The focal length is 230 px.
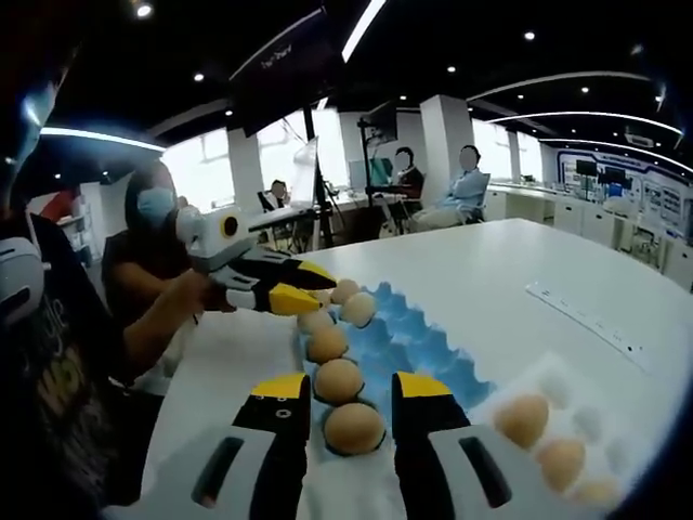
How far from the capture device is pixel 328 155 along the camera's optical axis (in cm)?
406.6

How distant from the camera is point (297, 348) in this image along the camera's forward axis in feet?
0.909

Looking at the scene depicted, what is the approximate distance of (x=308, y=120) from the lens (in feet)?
2.442

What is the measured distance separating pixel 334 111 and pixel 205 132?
8.763 ft

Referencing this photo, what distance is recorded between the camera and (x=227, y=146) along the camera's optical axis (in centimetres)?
360.5

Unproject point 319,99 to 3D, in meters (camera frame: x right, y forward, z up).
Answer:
(-0.104, 0.611, 0.569)

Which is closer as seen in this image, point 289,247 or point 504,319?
point 504,319

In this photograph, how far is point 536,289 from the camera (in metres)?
0.308

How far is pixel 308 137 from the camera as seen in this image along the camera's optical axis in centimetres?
76.7

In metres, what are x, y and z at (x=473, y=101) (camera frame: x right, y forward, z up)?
(2.681, 3.434, 3.631)

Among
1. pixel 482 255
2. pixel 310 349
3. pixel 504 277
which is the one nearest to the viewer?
pixel 310 349

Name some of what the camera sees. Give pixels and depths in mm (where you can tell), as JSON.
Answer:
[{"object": "blue egg tray", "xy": [418, 342], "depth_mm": 222}, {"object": "large white table", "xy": [508, 267], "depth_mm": 409}, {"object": "white tray", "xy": [564, 380]}, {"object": "long white strip", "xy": [591, 320]}]

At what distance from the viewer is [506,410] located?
0.110 metres

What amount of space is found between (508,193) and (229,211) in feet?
10.285

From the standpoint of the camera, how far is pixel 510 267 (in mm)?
407

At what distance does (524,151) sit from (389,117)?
601.1 centimetres

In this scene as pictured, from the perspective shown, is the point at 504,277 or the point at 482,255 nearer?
the point at 504,277

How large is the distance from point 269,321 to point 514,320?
37.3 cm
